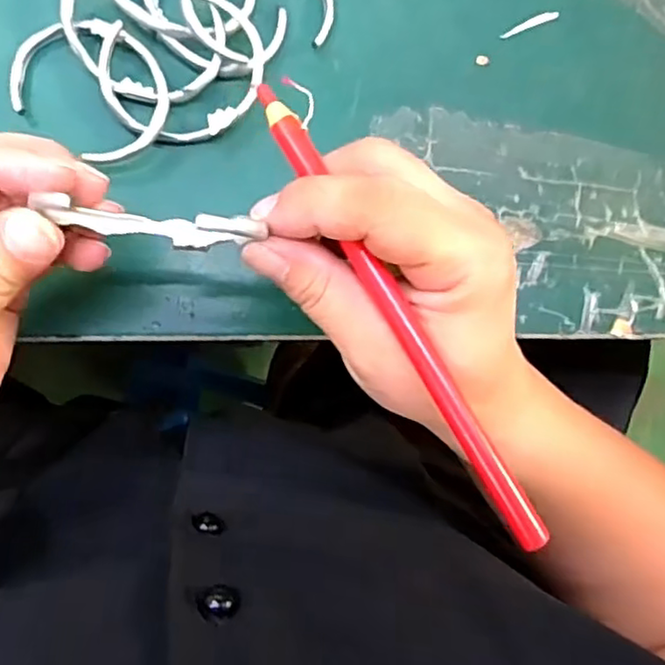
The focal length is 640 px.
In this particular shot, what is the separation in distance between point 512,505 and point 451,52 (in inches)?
8.19

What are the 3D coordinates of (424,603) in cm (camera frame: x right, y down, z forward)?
(3.0, 8.7, 20.6)

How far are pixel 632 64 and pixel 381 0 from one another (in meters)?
0.124

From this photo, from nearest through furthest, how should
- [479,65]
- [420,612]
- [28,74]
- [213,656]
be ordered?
[213,656], [420,612], [28,74], [479,65]

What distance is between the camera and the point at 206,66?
27.3 centimetres

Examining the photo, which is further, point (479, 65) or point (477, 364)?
point (479, 65)

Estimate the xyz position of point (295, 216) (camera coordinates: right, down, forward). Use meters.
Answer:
(-0.011, -0.034, 0.189)

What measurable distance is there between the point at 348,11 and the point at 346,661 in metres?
0.264

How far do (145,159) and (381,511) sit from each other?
0.590 ft

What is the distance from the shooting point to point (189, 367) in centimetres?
88.1

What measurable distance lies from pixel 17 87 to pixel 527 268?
23.6cm

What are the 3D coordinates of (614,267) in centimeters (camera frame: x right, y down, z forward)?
(13.4, -3.1, 30.4)

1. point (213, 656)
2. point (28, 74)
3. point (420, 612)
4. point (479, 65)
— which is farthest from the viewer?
point (479, 65)

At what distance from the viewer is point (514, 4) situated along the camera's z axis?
0.302m

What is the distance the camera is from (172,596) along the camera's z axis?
0.648ft

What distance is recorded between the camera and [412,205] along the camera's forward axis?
18.6cm

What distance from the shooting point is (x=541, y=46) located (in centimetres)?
30.2

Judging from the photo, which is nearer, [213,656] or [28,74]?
[213,656]

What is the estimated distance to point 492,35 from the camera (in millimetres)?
300

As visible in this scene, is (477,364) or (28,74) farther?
(28,74)

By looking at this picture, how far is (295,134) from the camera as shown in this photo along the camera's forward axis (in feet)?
0.671

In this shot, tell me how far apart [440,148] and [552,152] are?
2.15 inches

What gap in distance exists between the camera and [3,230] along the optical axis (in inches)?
7.38
